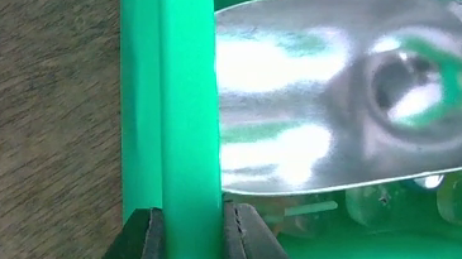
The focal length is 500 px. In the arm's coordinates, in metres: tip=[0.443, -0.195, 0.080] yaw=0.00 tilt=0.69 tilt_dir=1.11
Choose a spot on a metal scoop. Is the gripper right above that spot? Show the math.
Metal scoop: at (356, 86)
Going straight down, the gripper lands at: (194, 236)
Error right in the image ≈ 0.064 m
Error up in the image ≈ 0.033 m
Image right, in the arm's axes = (cos(yaw), sin(yaw)) = (cos(0.00), sin(0.00)) = (1.000, 0.000)
Image up, in the arm's axes = (-sin(yaw), cos(yaw)) = (0.000, 1.000)
Move = error right × image right + error up × image up = 0.064 × (1.000, 0.000) + 0.033 × (0.000, 1.000) = (0.064, 0.033) m
Goal = tip + move = (0.443, -0.195) + (0.064, 0.033) = (0.507, -0.162) m
Length of the move = √(0.064² + 0.033²) = 0.072 m
Lined up (within 0.02 m)? 0.072 ≥ 0.02, so no
